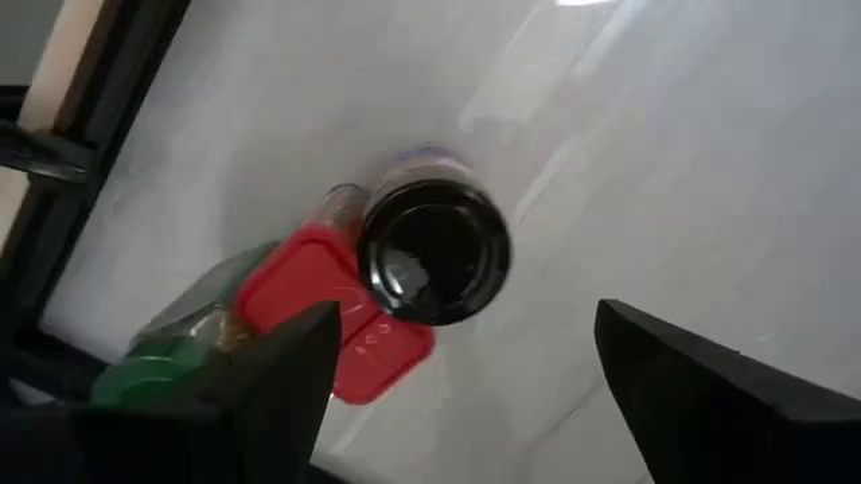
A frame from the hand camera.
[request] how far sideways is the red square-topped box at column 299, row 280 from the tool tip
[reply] Probably 5.5 cm left.
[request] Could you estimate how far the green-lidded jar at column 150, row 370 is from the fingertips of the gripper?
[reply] approx 9.9 cm
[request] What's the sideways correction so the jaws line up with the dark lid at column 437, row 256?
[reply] I'd say 0.9 cm left.
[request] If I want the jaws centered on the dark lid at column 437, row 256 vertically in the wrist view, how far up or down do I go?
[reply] 0.6 cm up.
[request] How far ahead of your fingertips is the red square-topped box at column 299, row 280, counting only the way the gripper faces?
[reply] That'd be 3.7 cm.
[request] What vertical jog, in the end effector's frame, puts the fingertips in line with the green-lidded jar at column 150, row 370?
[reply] The gripper should go 2.4 cm down.
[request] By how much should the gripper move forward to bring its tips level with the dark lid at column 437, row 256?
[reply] About 3.1 cm, forward only.
